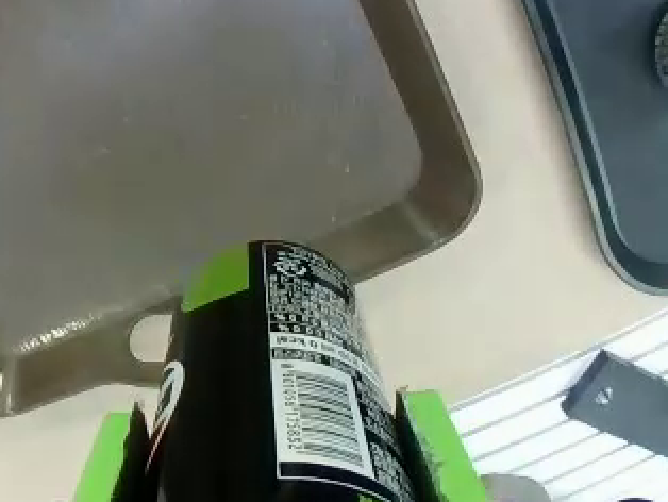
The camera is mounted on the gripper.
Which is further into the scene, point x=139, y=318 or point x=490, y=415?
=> point x=490, y=415
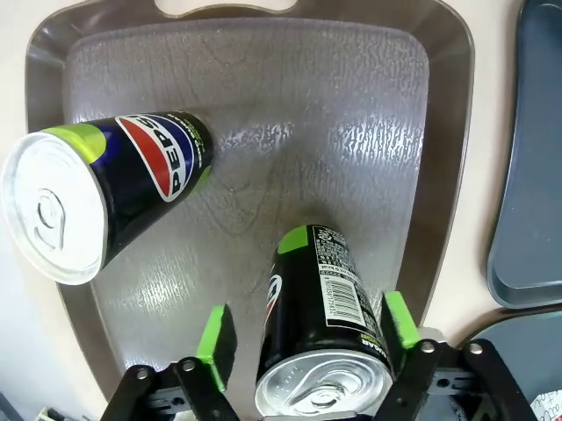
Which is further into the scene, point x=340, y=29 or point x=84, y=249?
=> point x=340, y=29
